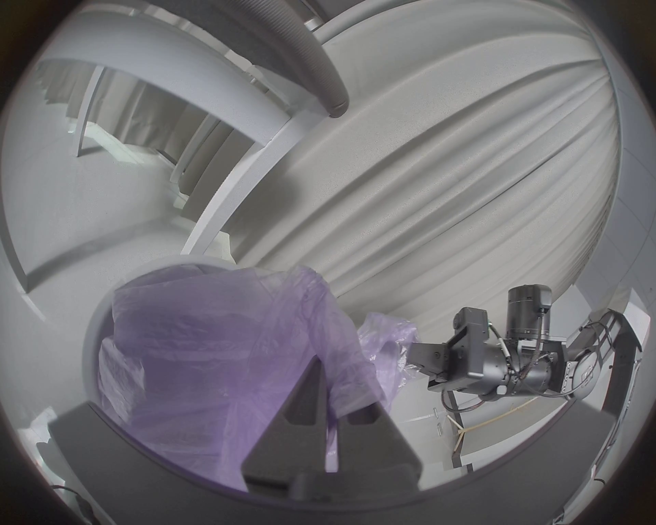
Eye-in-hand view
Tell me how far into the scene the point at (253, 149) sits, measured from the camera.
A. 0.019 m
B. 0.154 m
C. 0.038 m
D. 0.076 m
B.

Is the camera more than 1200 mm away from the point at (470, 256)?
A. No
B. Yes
A.

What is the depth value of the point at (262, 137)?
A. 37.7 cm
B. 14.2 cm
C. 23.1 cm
B.

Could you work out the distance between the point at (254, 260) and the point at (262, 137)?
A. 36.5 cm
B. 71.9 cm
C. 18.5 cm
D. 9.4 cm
A.

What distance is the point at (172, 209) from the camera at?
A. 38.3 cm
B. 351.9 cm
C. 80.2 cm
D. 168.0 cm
A.

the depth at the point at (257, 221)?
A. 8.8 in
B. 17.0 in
B.

